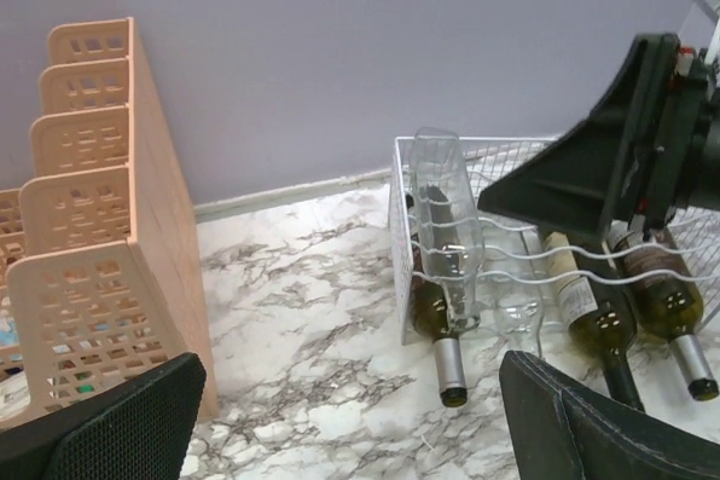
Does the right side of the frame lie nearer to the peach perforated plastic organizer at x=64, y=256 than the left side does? no
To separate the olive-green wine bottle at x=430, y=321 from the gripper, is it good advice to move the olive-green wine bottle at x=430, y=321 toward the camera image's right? yes
